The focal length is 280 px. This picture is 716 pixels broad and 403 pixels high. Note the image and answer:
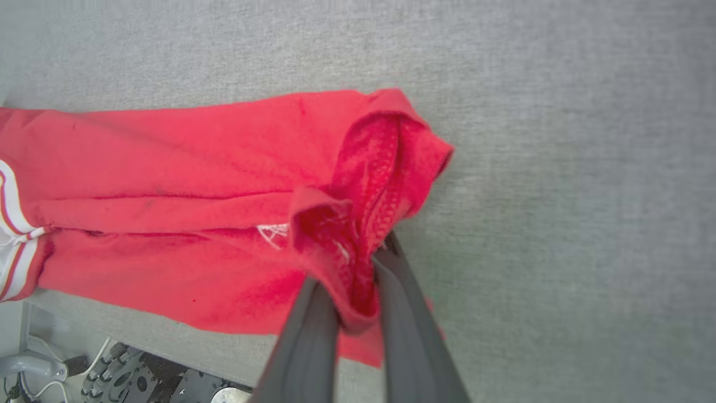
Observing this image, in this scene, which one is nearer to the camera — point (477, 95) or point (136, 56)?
point (477, 95)

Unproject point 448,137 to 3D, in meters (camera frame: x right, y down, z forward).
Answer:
(0.043, -0.028, 0.126)

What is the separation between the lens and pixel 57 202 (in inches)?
7.40

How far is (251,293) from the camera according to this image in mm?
146

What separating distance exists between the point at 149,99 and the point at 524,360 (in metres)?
0.266

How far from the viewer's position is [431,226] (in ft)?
0.421

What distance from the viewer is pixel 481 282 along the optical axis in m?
0.123

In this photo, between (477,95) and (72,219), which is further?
(72,219)

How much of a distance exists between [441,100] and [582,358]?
0.129m

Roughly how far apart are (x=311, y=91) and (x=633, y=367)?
193 mm

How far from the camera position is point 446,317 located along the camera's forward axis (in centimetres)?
12.8

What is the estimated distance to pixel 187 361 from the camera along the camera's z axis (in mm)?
193

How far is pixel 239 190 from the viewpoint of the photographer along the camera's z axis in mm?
146

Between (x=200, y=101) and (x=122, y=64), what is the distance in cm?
9.0

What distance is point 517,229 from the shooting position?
0.118m

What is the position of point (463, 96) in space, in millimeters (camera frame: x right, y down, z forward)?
(49, -47, 125)

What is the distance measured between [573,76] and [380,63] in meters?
0.085

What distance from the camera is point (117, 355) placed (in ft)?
1.465

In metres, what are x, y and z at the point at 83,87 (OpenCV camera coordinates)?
(-0.221, -0.089, 0.208)

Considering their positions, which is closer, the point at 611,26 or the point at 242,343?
the point at 611,26

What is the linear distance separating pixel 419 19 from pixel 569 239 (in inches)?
4.81
